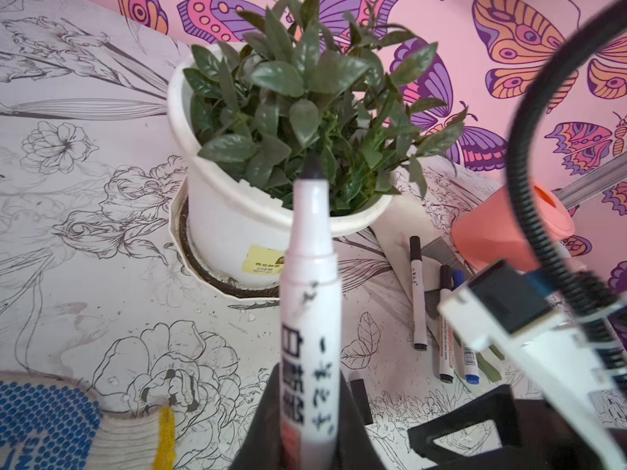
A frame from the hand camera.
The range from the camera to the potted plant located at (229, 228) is 18 cm.
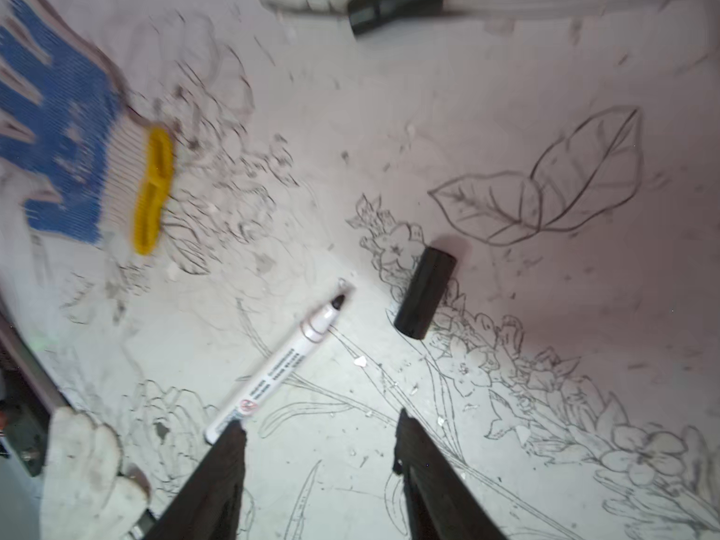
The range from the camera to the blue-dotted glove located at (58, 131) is 20 cm.
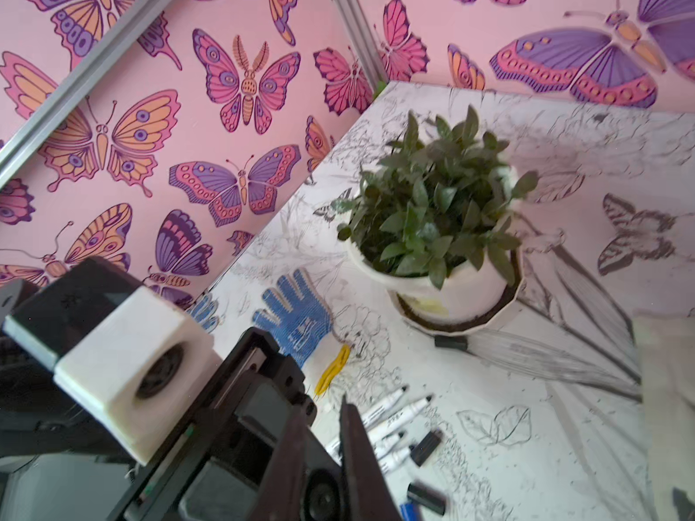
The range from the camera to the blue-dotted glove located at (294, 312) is 49 cm.
